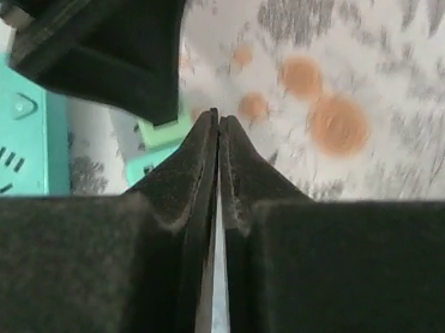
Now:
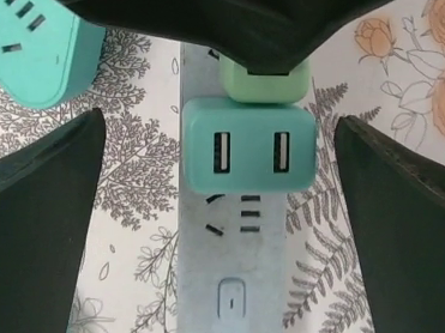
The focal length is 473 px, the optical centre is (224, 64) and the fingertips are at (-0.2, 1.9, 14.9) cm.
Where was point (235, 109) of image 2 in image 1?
[154, 152]
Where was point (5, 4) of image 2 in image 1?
out of view
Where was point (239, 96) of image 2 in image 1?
[153, 143]
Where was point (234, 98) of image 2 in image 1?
[151, 146]
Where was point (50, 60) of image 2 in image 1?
[34, 185]
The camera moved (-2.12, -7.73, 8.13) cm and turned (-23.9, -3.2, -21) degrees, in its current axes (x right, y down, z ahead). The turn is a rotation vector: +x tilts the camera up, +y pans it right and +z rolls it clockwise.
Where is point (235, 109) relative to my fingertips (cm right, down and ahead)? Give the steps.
Match in image 1: (154, 152)
Lens distortion: small
Without the rotation = (154, 152) rotated by (23.9, 3.2, 21) degrees = (189, -71)
Parallax in y = -71 − 109 = -180 px
Pixels from centre = -71 − 64 = -135 px
Depth = (focal length × move down − pixels from centre × move ahead) / parallax = (473 × (-7.73) − (-135) × 8.13) / (-180) = (-3656.29 − (-1097.55)) / (-180) = -2558.74 / (-180) = 14.2 cm
Right of the camera = (x − centre x) × depth / focal length = (235 − 224) × 14.2 / 473 = 0.3 cm
Down from the camera = (y − centre y) × depth / focal length = (109 − 64) × 14.2 / 473 = 1.4 cm
Offset = (right, down, depth) − fingertips = (0.3, 1.4, 14.2) − (-0.2, 1.9, 14.9) = (0.5, -0.5, -0.7) cm
Between the fingers? yes
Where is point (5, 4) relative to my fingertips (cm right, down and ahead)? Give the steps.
Match in image 1: out of view, so can't triangulate
Depth ≈ 17.4 cm
Right of the camera = (x − centre x) × depth / focal length = (5 − 224) × 17.4 / 473 = -8.1 cm
Down from the camera = (y − centre y) × depth / focal length = (4 − 64) × 17.4 / 473 = -2.2 cm
Offset = (right, down, depth) − fingertips = (-8.1, -2.2, 17.4) − (-0.2, 1.9, 14.9) = (-7.9, -4.1, 2.5) cm
Between the fingers? no
